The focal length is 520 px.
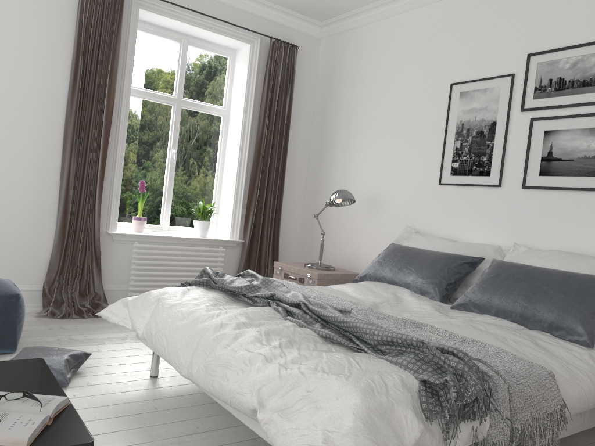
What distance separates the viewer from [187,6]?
4635mm

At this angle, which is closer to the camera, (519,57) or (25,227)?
(519,57)

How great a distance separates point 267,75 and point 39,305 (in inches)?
115

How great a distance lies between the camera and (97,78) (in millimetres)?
4164

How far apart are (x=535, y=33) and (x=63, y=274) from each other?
3972 millimetres

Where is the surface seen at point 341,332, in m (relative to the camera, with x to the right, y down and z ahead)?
(0.19, 0.47, 2.23)

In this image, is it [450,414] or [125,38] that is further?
[125,38]

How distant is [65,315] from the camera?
157 inches

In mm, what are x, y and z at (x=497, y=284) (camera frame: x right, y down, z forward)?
(1149, 353, 2967)

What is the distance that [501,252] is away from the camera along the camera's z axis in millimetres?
3521

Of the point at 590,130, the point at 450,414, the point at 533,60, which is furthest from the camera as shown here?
the point at 533,60

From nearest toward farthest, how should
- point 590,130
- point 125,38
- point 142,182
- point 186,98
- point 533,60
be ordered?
point 590,130, point 533,60, point 125,38, point 142,182, point 186,98

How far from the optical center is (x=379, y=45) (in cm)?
480

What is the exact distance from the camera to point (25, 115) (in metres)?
3.96

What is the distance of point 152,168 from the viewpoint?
4.94 meters

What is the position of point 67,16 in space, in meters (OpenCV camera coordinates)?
(-1.81, -1.63, 4.07)

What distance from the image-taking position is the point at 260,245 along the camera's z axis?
5.22 metres

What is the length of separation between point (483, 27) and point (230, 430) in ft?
11.0

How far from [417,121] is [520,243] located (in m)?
1.40

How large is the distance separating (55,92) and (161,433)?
9.72ft

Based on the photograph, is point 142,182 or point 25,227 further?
point 142,182

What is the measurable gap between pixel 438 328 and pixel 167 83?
3709 millimetres

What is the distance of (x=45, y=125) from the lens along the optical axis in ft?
13.3
